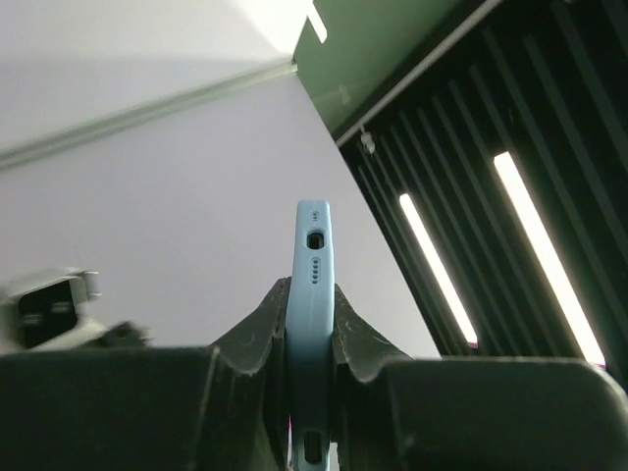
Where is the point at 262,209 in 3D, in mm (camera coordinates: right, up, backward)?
(-132, 74, -953)

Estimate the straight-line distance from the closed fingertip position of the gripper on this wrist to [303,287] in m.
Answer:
0.05

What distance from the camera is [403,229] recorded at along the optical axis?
290.6cm

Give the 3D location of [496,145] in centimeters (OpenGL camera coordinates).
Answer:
(94.9, 49.1, -199.8)

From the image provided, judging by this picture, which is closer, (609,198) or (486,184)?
(609,198)

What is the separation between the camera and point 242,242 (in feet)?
3.05

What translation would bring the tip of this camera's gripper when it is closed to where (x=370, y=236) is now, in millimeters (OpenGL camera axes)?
(150, 25, -884)

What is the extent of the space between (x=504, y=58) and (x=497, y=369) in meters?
2.06

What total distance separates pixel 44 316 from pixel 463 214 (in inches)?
95.97

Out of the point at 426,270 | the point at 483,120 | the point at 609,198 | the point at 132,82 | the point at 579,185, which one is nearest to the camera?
the point at 132,82

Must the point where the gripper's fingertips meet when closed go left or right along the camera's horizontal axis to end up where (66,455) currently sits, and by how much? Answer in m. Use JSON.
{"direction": "left", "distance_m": 0.017}

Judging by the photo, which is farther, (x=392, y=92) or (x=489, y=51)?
(x=392, y=92)

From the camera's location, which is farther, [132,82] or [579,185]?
[579,185]

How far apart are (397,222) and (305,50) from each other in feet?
5.09

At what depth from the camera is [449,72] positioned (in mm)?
2012

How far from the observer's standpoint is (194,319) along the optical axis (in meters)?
0.87

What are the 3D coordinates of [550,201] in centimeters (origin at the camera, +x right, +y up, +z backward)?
(117.2, 18.7, -188.8)

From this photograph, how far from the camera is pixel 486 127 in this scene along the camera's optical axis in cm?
200.6

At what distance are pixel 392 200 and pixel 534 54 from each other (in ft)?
4.55

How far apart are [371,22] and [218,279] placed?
56.29 inches

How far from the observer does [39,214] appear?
80.3cm

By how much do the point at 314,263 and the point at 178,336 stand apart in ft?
2.73

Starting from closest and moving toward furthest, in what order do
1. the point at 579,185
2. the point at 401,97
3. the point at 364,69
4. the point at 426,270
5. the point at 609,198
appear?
the point at 609,198 < the point at 579,185 < the point at 364,69 < the point at 401,97 < the point at 426,270

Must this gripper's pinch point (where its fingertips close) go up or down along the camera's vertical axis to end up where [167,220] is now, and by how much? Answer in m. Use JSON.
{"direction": "up", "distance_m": 0.063}

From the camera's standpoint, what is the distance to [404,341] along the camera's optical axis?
1.03 metres

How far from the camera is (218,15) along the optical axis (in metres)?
0.72

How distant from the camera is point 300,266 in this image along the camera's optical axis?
11.2 cm
